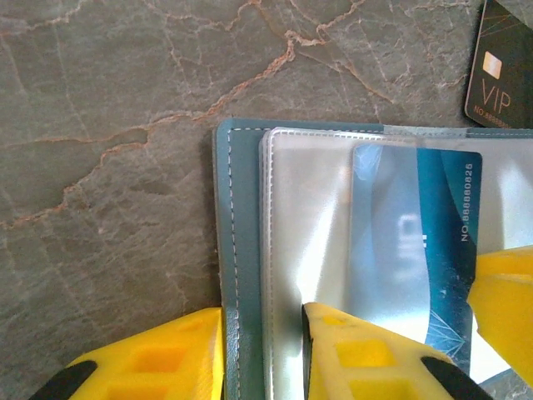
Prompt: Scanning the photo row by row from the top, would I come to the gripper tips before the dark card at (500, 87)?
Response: Nope.

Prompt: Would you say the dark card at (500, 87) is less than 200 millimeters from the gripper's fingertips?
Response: Yep.

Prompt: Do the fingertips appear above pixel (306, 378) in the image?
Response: Yep.

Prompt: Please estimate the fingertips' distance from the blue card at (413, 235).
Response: 58 millimeters.

